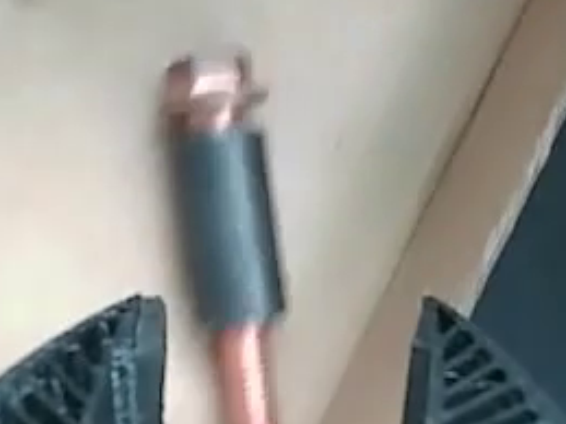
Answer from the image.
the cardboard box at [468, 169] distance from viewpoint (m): 0.191
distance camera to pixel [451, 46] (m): 0.203
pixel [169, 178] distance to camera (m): 0.193
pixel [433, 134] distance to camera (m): 0.202
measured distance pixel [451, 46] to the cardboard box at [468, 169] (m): 0.028
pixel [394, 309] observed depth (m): 0.190
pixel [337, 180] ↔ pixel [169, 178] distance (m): 0.034
